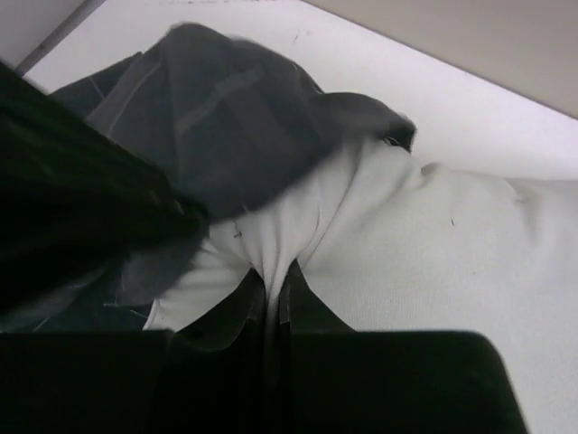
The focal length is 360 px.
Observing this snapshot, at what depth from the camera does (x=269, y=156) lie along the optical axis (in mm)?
131

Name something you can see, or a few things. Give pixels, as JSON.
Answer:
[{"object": "pillow", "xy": [433, 253]}]

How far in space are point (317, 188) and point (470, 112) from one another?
1.230 ft

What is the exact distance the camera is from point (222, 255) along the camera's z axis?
0.139 meters

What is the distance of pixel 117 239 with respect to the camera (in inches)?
4.37

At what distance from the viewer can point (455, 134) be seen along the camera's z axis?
0.418m

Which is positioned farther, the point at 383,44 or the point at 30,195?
the point at 383,44

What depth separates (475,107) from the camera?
0.431 metres

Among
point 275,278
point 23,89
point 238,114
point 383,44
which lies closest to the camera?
point 23,89

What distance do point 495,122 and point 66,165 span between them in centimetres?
46.1

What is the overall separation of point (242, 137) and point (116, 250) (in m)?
0.059

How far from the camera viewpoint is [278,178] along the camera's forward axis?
12.8 centimetres

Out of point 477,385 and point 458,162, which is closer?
point 477,385

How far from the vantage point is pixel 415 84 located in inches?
17.53

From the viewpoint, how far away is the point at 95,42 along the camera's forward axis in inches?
19.52

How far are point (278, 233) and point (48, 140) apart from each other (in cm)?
7.1

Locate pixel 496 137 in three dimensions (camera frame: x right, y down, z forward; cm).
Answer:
(24.0, -9.6, 41.4)

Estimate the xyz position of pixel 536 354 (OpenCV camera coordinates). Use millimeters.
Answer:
(185, 102, 265)
